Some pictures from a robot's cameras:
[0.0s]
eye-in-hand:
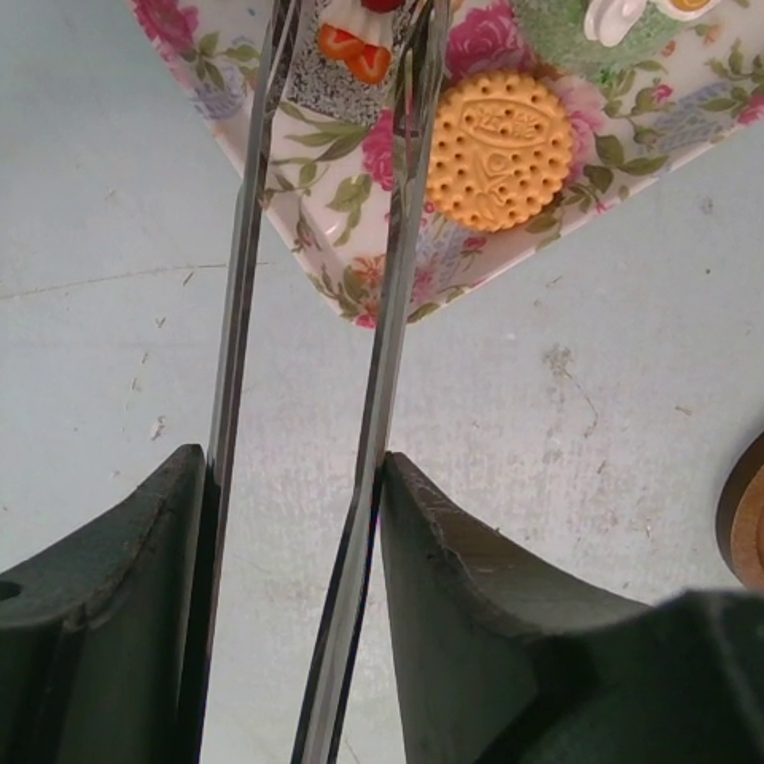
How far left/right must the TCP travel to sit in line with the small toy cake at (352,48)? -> 1.4 cm to the right
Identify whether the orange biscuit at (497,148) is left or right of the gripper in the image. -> Right
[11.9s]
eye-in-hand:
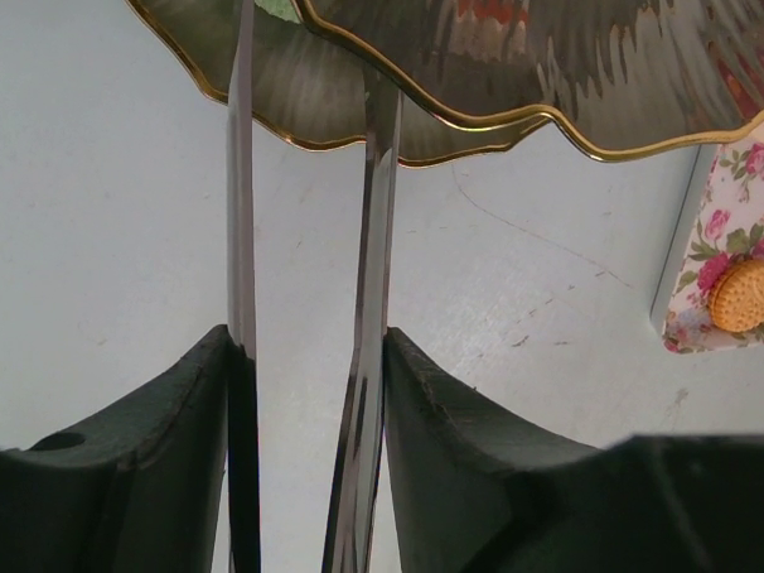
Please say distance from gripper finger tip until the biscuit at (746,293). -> 32.8 cm
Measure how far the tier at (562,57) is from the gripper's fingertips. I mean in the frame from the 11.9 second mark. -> 9.1 cm
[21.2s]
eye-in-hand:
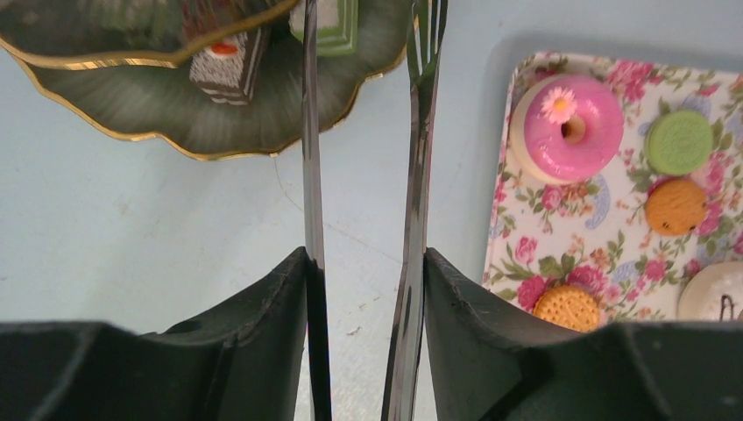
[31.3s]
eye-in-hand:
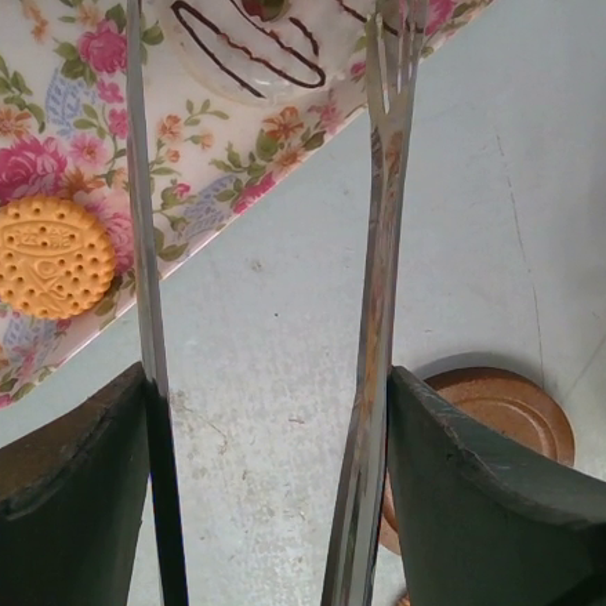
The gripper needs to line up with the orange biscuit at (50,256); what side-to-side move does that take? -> 8.3 cm to the left
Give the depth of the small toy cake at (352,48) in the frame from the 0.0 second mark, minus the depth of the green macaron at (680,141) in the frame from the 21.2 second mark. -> -9.2 cm
